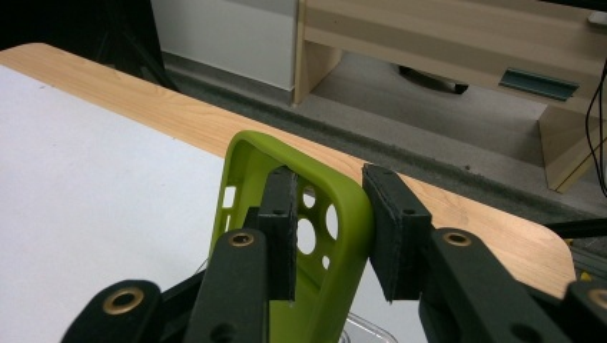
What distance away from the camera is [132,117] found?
38.9cm

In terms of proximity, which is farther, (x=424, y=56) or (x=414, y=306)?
(x=424, y=56)

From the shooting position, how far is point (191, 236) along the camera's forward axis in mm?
246

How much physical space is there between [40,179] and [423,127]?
1.485m

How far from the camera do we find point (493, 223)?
0.300 metres

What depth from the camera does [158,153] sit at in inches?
12.28

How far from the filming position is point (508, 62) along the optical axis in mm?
1037

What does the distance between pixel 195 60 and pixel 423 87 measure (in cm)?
128.0

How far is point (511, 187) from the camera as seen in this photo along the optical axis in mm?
1244

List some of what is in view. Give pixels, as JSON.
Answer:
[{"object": "green case", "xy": [344, 236]}]

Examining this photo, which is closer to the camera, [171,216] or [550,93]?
[171,216]

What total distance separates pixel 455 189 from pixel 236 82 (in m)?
1.155

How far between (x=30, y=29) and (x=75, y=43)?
0.529ft

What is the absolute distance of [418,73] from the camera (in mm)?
1909

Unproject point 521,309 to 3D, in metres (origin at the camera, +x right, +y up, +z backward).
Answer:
(0.034, -0.022, -0.048)

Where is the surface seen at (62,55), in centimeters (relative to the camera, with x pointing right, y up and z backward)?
(-38.5, 18.6, -49.3)

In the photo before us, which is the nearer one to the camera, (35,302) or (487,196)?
(35,302)

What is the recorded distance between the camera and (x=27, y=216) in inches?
9.77
